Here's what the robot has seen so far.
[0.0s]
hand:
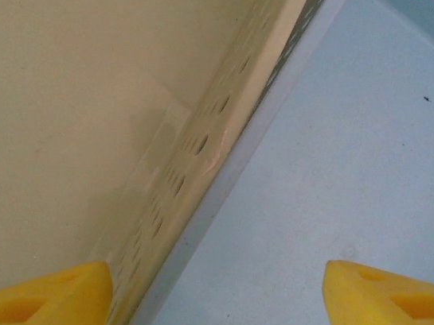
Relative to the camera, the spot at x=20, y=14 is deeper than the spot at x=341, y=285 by 69 mm.
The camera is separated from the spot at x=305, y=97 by 174 mm.
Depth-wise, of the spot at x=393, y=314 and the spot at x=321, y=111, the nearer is the spot at x=393, y=314.
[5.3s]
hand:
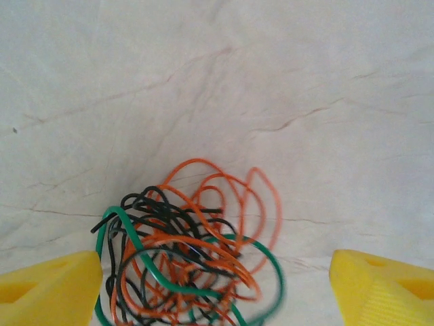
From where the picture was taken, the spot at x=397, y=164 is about 197 mm away.
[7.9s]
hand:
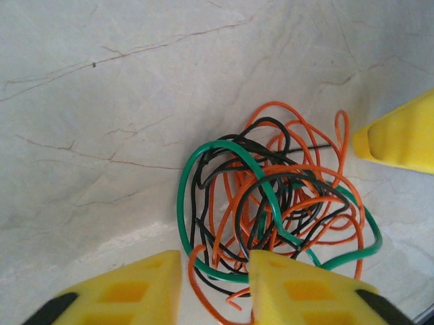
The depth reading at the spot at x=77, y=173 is 99 mm.
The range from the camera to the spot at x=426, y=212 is 229 mm.
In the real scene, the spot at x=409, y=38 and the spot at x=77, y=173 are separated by 212 mm, point to point.
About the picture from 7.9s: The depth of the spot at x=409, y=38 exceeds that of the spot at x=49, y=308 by 115 mm.
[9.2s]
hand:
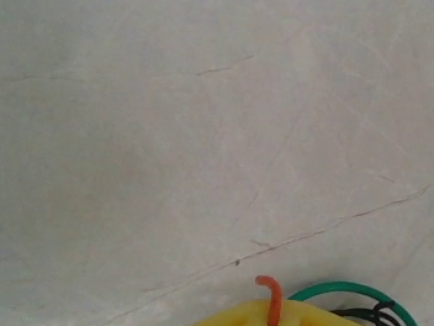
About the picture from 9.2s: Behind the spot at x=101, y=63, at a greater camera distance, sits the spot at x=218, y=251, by 22 mm.
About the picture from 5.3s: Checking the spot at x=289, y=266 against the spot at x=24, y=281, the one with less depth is the spot at x=24, y=281.
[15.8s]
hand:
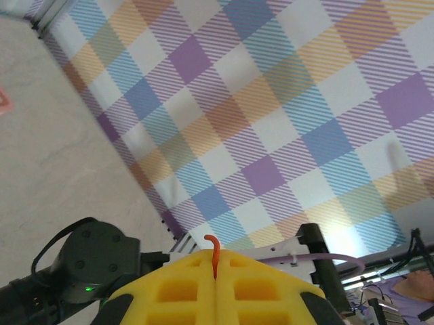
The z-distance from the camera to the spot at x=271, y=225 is 733 mm.
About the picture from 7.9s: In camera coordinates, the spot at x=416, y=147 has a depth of 100 mm.
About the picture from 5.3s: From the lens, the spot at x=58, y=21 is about 112 mm away.
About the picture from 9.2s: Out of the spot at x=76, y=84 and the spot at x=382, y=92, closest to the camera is the spot at x=76, y=84.
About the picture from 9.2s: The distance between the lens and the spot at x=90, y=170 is 116 mm.
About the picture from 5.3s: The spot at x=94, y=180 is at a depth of 125 mm.
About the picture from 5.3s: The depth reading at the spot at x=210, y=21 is 135 mm.
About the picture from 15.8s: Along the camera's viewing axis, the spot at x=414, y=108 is 555 mm out.
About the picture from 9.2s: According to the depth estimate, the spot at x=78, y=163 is 114 mm from the camera.
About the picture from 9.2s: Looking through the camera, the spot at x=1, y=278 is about 114 mm away.
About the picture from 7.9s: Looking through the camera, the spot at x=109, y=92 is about 98 mm away.
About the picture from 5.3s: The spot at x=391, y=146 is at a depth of 192 mm.
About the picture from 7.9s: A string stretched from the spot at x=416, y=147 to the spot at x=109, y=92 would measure 117 mm.
